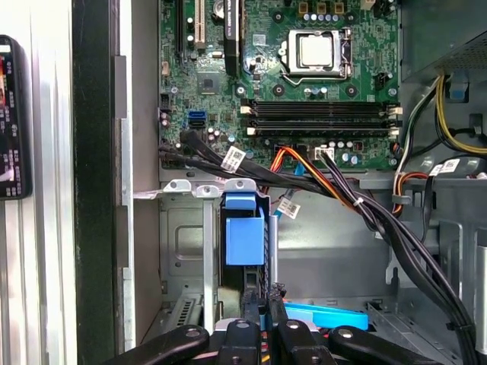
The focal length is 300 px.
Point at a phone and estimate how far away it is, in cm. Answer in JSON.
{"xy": [16, 178], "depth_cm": 30.4}
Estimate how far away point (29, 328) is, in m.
0.32
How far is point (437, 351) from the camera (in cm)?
23.9
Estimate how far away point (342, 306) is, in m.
0.33
